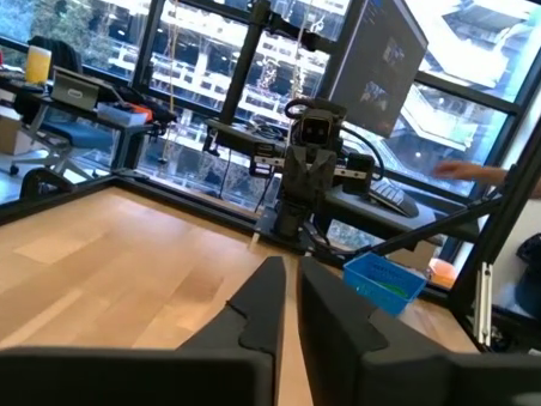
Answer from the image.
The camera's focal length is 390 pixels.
Tell me the distance from the viewpoint to the spot at (374,129). Round it. Tell me briefly.
About 1.3 m.
Tell me the distance from the viewpoint to the spot at (174,200). Round it. Tell me briefly.
About 0.8 m.
Tell me the distance from the viewpoint to the spot at (95,97). Round it. Tell me briefly.
About 1.9 m.
Tell me the distance from the viewpoint to the spot at (417,149). Round it. Tell me briefly.
About 3.5 m.
